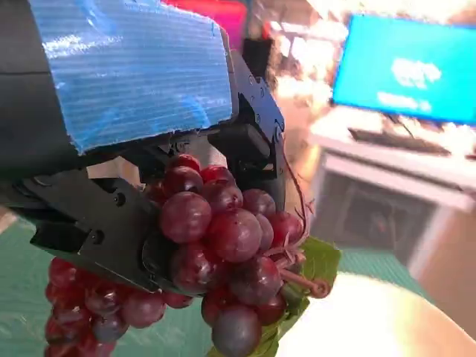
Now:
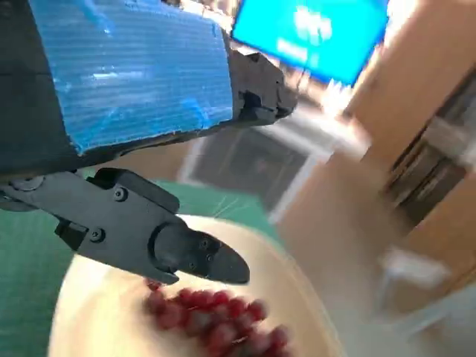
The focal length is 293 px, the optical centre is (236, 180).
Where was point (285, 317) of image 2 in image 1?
out of view
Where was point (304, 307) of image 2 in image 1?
out of view
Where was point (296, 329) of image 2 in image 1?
out of view
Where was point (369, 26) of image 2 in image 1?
out of view
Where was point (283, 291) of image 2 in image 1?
out of view
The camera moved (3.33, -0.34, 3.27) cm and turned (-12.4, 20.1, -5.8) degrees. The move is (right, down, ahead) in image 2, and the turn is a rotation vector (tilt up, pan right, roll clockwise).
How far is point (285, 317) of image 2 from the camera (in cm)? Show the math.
Same point in image 1: out of view, so can't triangulate
Depth by eye ~ 30.2 cm
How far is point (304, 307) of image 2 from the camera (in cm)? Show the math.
Same point in image 1: out of view, so can't triangulate
Depth by eye ~ 29.8 cm
